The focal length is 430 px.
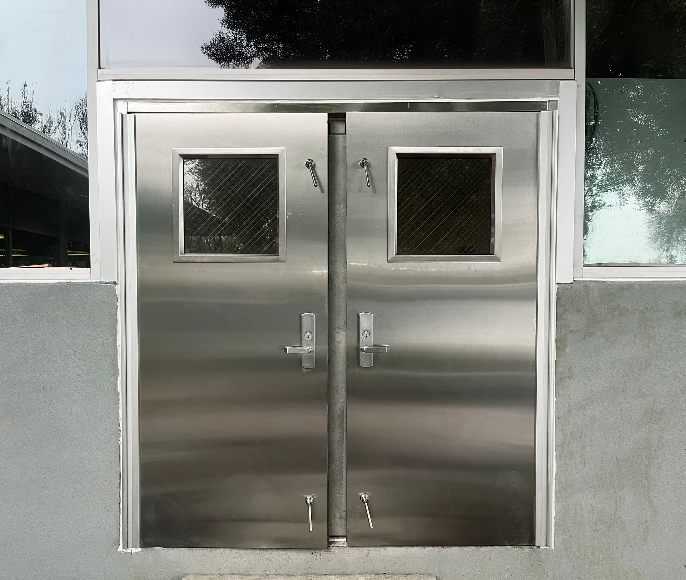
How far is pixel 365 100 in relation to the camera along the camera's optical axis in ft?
6.15

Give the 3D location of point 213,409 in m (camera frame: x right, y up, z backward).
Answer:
(-0.57, -0.53, -1.91)

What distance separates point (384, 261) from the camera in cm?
190

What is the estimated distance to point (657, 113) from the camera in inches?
77.5

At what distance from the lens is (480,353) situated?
1.92 meters

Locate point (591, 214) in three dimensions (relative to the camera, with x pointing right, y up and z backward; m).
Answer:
(1.13, 0.34, -1.96)

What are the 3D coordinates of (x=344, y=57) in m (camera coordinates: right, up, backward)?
(0.01, 1.02, -1.90)

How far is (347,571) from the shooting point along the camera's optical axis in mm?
1943

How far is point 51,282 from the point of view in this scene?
1896mm

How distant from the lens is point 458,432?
1929 mm

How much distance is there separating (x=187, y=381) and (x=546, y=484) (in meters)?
1.67

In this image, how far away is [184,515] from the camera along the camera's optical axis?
6.31 ft

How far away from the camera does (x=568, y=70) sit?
6.25ft

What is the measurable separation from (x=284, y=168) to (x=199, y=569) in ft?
5.93

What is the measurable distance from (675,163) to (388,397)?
66.3 inches

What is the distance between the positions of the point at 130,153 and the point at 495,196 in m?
1.61

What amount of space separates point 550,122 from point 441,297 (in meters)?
0.91

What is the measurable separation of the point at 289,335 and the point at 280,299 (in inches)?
6.4
